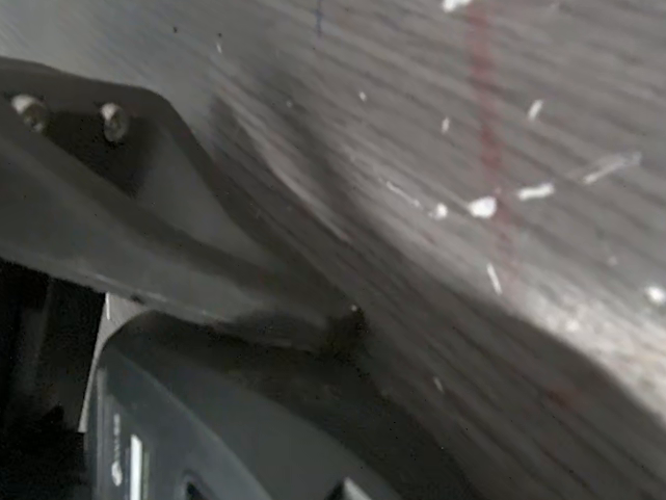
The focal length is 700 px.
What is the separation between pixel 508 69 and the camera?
91 millimetres

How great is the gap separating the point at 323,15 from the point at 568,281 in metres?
0.06

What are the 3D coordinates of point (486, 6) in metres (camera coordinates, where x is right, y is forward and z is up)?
(0.021, 0.092, 0.030)

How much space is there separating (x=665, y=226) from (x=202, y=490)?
0.223ft

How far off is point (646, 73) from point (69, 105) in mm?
96

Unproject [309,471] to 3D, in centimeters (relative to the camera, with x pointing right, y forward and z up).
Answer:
(-0.3, 8.7, -2.6)

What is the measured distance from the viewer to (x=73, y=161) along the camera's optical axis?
0.366 feet

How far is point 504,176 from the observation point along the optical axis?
0.09 m

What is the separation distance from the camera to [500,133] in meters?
0.09

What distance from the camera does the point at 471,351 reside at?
0.331ft

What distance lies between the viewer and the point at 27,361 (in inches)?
6.28

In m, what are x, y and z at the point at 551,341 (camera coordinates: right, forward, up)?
(0.028, 0.089, -0.011)

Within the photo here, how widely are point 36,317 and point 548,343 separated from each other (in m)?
0.12

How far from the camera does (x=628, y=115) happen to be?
77mm

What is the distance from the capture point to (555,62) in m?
0.09

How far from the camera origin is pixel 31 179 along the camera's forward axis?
4.16 inches

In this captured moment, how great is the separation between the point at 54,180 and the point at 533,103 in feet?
0.23
